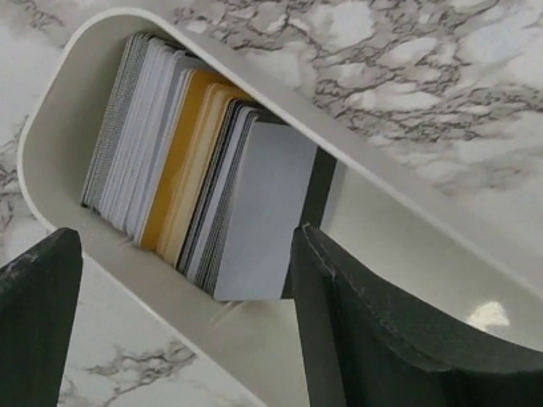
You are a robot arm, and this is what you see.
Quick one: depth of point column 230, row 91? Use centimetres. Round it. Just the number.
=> 25
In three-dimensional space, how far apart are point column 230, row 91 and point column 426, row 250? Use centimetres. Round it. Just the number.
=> 12
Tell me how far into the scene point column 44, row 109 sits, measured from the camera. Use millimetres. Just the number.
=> 238
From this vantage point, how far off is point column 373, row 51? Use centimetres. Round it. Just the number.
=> 27
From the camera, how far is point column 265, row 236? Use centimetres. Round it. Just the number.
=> 27
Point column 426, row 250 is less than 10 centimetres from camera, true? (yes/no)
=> No
